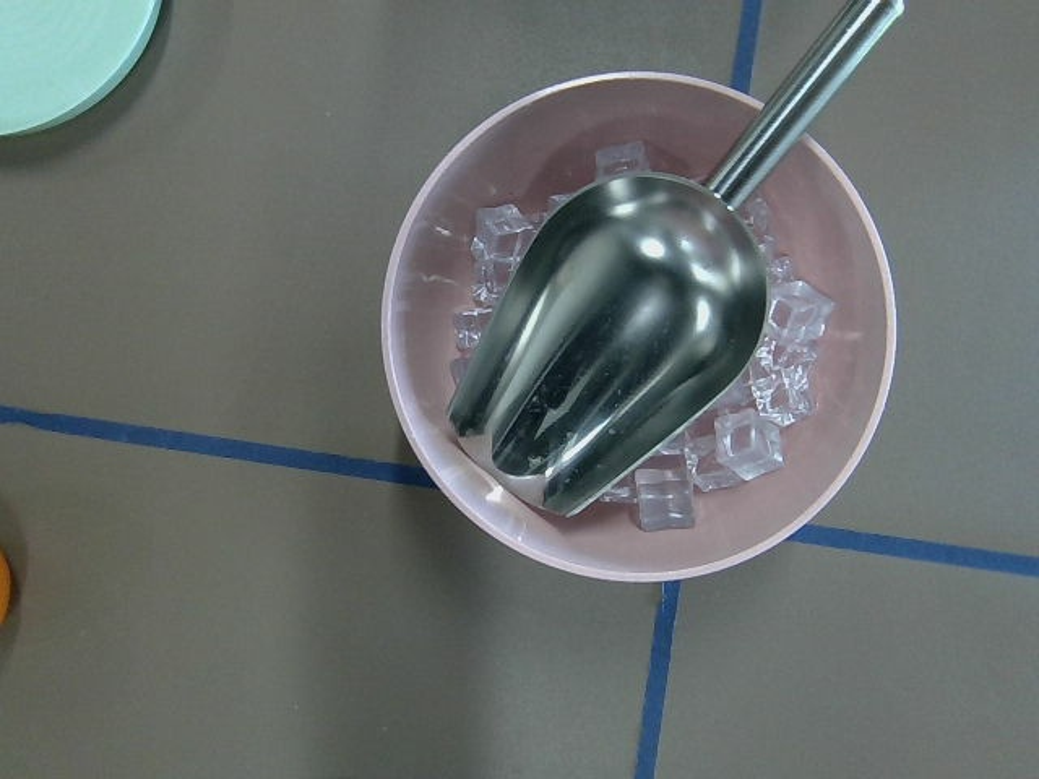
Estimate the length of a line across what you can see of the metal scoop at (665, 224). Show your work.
Real span ~ 7.7 cm
Opposite edges: (592, 185), (765, 279)
Span in the image = sqrt((765 - 592)**2 + (279 - 185)**2) = 197 px
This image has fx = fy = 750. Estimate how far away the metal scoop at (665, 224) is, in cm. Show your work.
Distance from the camera = focal length * real span / span in the image = 750 * 7.7 / 197 = 29.3 cm
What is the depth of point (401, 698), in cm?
38.5
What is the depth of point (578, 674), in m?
0.38
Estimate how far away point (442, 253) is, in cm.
33.5
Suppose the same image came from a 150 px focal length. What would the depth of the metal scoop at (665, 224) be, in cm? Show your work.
Distance from the camera = focal length * real span / span in the image = 150 * 7.7 / 197 = 5.9 cm
